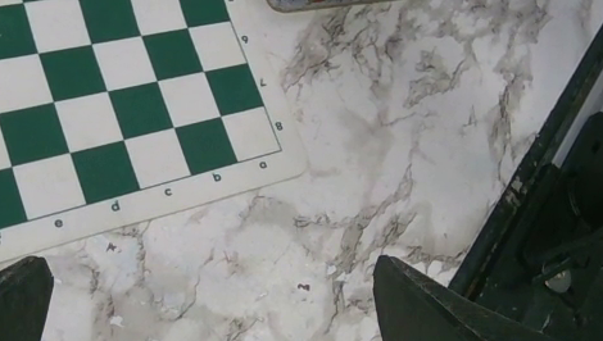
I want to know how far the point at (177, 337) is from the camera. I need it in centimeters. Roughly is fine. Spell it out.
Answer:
Thirty-four centimetres.
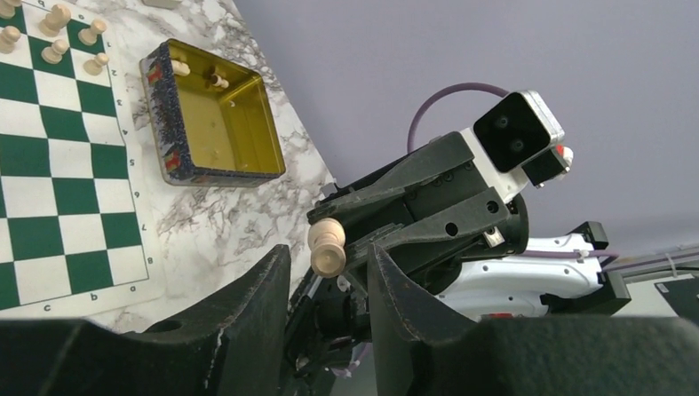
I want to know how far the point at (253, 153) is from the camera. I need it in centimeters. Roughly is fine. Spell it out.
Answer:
Sixty centimetres.
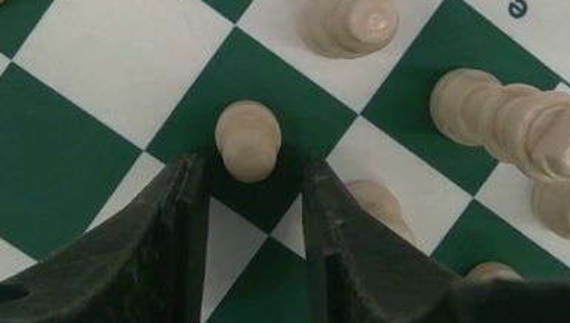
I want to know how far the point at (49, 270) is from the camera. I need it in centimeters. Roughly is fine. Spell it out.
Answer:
Eight centimetres.
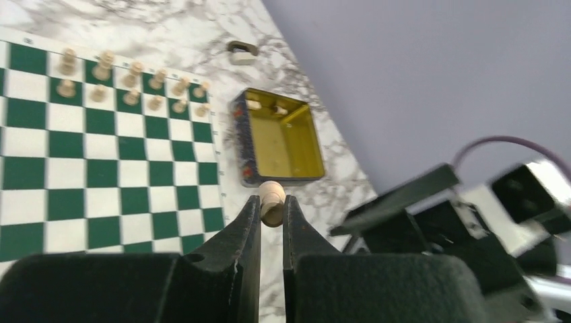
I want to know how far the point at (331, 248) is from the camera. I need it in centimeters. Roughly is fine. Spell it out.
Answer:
Eight centimetres.
